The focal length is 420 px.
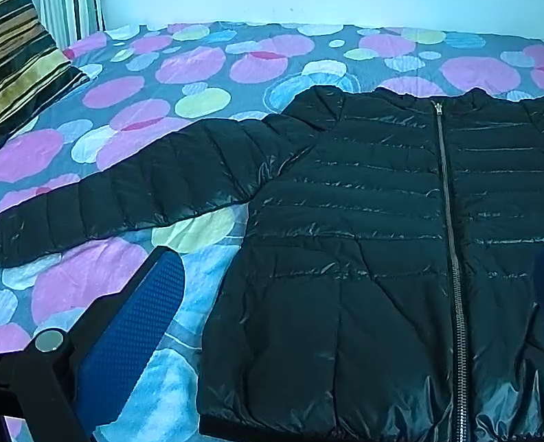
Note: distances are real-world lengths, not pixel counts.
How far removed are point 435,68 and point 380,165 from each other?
0.34 metres

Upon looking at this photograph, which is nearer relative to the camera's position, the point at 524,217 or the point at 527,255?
the point at 527,255

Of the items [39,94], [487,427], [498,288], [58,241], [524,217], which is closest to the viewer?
[487,427]

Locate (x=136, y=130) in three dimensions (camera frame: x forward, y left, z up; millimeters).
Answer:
(674, 230, 139)

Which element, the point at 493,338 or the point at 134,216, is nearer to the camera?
the point at 493,338

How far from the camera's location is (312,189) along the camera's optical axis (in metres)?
0.46

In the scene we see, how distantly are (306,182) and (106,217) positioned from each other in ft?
0.80

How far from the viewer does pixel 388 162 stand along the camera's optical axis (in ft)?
1.64

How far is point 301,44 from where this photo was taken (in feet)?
2.80

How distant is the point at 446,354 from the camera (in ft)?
0.92

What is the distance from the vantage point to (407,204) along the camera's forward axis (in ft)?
1.42

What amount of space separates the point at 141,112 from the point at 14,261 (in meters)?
0.38

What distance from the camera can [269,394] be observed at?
0.29m

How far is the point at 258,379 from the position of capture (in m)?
0.30

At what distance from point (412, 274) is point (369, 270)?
0.123 ft

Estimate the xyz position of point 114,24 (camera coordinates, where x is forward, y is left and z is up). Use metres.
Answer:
(1.141, 0.511, 0.563)

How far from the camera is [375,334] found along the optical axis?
1.012ft

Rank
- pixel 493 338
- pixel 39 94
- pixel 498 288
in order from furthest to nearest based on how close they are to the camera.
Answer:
pixel 39 94, pixel 498 288, pixel 493 338

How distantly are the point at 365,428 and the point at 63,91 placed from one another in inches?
34.61

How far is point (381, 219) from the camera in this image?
16.33 inches

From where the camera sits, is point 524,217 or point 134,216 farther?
point 134,216

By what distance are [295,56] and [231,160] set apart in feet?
1.29

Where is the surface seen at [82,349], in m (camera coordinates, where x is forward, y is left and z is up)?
(0.079, 0.040, -0.028)
